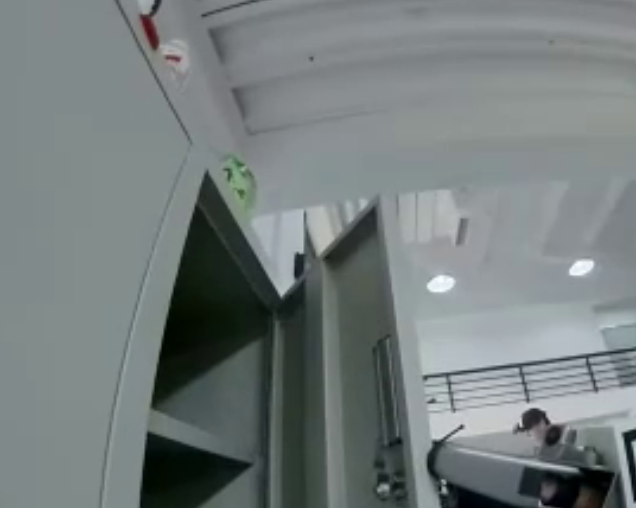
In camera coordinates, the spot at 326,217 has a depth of 4.61 m.
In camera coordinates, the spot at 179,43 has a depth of 0.46 m.
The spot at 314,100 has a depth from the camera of 1.43 m.
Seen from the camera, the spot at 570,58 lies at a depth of 1.19 m.
